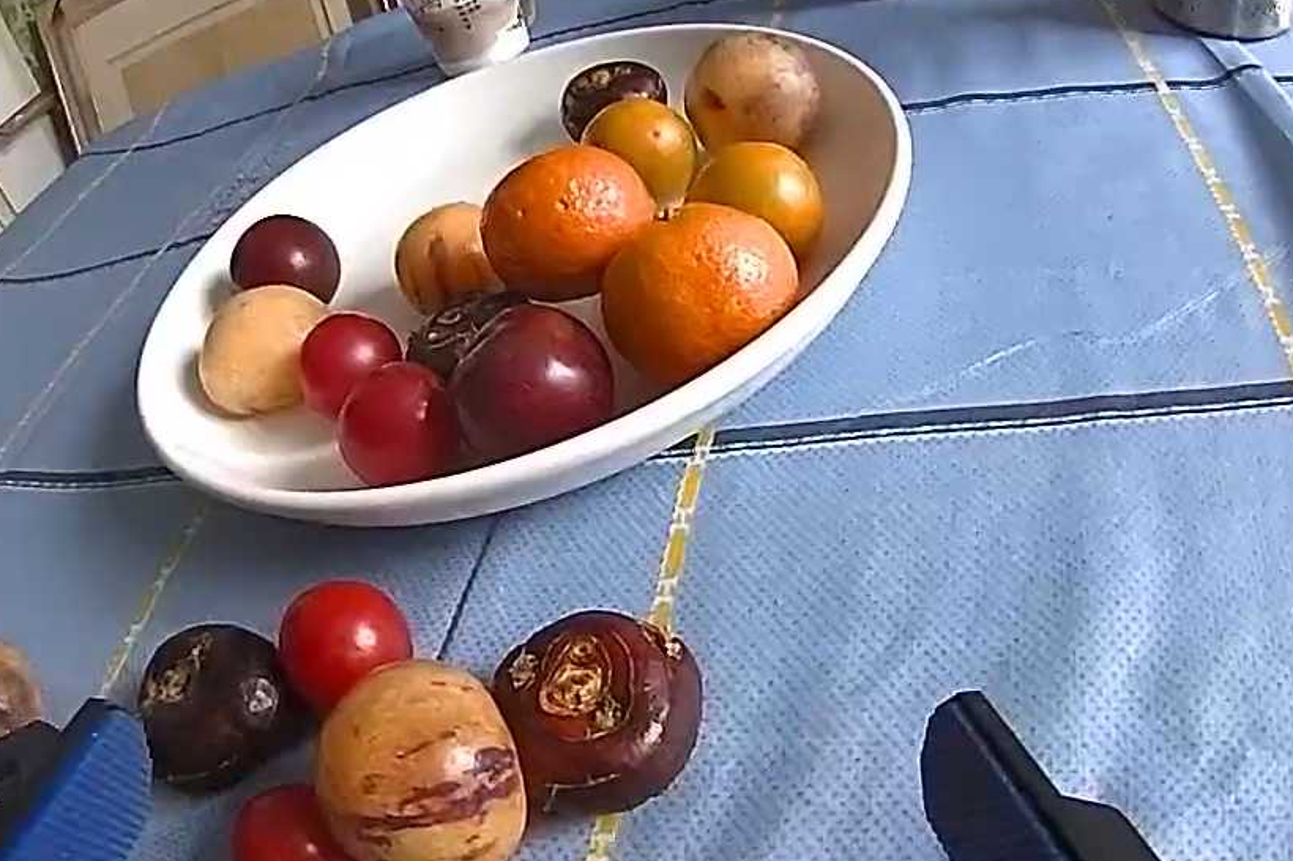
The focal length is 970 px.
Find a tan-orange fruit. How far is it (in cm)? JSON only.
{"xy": [704, 279], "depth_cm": 21.4}
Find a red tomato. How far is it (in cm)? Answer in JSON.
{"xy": [283, 849], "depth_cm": 17.2}
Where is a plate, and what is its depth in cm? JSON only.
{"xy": [458, 137], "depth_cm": 39.3}
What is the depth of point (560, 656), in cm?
18.5
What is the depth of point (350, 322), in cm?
27.5
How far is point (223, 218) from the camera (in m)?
0.482
